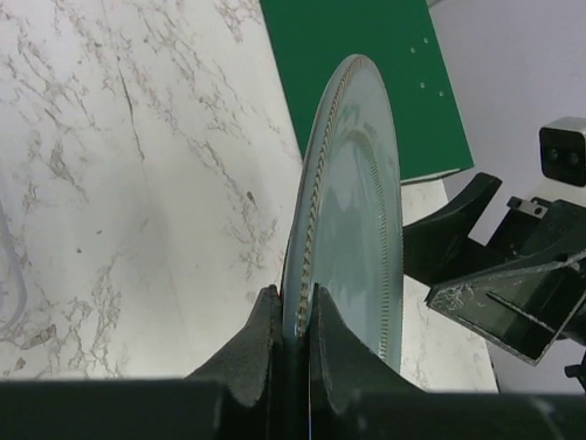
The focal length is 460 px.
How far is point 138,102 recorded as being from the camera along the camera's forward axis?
1.423 feet

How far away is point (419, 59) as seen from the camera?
2.185ft

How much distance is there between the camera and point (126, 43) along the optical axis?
440 millimetres

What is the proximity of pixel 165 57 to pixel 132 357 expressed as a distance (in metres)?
0.288

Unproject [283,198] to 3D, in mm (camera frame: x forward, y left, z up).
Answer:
(524, 10, 24)

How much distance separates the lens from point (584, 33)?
650mm

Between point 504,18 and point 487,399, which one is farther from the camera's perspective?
point 504,18

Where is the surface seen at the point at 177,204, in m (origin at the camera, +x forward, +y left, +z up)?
(0.435, 0.109, 0.015)

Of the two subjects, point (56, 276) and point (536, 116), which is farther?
point (536, 116)

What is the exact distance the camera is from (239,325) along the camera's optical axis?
0.448m

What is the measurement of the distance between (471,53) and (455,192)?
9.19 inches

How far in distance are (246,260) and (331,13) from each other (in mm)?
357

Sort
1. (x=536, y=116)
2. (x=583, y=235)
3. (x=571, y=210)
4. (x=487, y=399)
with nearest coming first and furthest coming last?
(x=487, y=399), (x=583, y=235), (x=571, y=210), (x=536, y=116)

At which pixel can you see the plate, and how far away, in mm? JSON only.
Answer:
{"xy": [357, 214], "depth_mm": 216}

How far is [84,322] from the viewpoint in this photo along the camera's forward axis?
35.8cm

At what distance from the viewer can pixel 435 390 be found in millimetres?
33

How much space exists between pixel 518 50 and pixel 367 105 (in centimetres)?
64.9

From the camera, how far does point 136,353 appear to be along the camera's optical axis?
377mm
